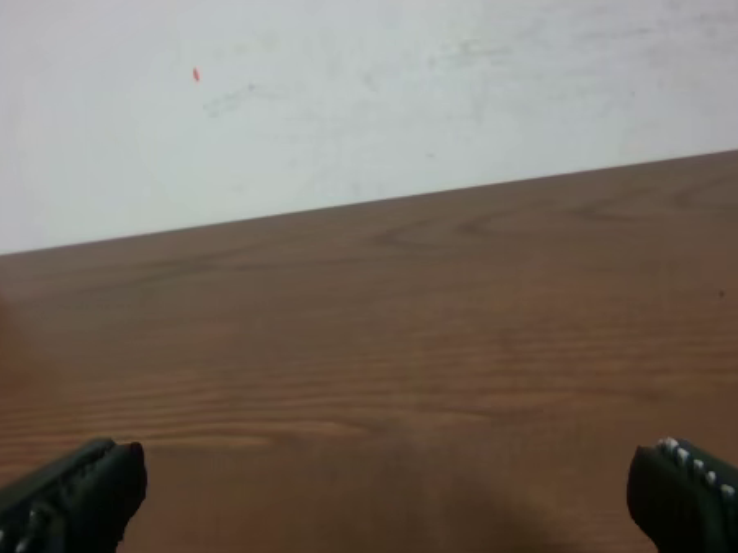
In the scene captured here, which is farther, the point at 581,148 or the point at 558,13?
the point at 581,148

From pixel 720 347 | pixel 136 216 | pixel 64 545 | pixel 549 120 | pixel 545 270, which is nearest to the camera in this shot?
pixel 64 545

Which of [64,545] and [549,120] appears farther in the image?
[549,120]

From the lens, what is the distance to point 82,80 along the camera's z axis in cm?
56.1

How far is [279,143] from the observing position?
1.929 ft

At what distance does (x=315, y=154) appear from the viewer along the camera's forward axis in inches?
23.35

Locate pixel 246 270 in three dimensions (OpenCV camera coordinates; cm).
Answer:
(-12.0, -0.5, 52.7)

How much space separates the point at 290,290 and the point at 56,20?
0.36 m

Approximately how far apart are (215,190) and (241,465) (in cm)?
38.1

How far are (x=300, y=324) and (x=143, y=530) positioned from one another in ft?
0.61

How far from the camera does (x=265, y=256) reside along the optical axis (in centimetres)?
54.5

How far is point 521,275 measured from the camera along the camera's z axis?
43.5 cm

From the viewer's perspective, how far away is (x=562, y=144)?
0.58 m

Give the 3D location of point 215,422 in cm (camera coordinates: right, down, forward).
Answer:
(-10.1, 9.6, 35.1)

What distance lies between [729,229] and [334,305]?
34.1 cm

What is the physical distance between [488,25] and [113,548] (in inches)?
21.43

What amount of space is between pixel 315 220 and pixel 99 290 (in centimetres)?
23.2

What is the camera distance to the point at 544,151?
1.918 ft

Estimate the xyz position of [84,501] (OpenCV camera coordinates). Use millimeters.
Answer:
(-45, 35, 84)

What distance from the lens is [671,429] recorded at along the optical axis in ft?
0.93

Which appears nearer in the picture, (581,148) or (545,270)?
(545,270)

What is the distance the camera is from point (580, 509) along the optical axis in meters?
0.25

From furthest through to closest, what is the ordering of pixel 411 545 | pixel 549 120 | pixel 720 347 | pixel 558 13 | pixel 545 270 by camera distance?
1. pixel 549 120
2. pixel 558 13
3. pixel 545 270
4. pixel 720 347
5. pixel 411 545
